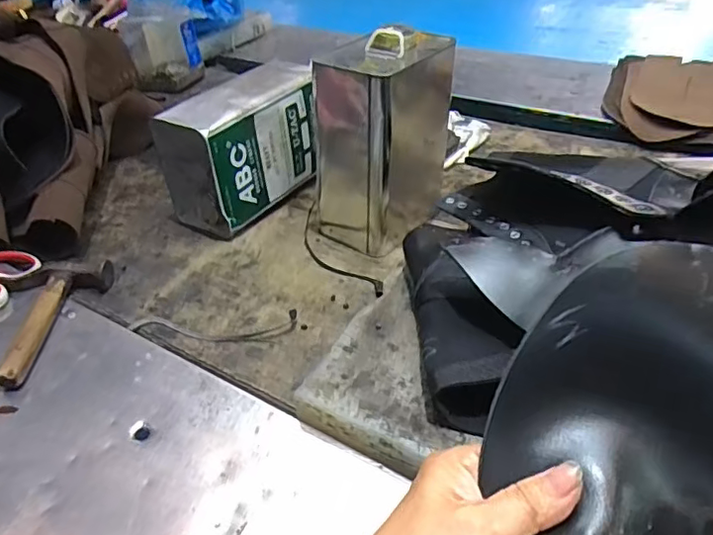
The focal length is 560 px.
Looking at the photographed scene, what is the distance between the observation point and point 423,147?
679 mm

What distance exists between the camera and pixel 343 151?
2.274 ft

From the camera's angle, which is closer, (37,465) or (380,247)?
(37,465)

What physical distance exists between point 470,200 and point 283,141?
0.915ft

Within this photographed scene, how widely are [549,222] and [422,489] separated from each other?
364 millimetres

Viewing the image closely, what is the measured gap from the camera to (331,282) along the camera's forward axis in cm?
66.0

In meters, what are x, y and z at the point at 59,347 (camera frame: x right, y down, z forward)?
(-0.317, 0.086, 0.573)

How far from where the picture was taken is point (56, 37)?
29.94 inches

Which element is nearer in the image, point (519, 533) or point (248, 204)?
point (519, 533)

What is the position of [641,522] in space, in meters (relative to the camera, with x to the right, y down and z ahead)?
(0.114, 0.102, 0.232)

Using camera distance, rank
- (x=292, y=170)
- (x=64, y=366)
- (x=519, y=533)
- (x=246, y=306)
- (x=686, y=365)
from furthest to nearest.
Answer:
(x=292, y=170) > (x=246, y=306) > (x=64, y=366) > (x=686, y=365) > (x=519, y=533)

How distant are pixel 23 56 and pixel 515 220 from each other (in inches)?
25.00

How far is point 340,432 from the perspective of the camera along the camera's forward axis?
0.473m

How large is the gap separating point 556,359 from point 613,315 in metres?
0.032

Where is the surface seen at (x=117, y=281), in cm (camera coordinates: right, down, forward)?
(-29.3, 1.7, 66.3)

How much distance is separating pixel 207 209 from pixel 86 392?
292 mm

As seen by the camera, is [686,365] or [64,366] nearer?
[686,365]

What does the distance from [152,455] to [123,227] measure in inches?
15.48

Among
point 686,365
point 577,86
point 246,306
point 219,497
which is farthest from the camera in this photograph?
point 577,86

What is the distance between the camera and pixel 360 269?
68.7cm

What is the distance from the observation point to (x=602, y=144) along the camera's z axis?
91.3 centimetres

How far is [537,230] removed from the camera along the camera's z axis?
1.735ft

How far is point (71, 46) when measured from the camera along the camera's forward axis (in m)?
0.766
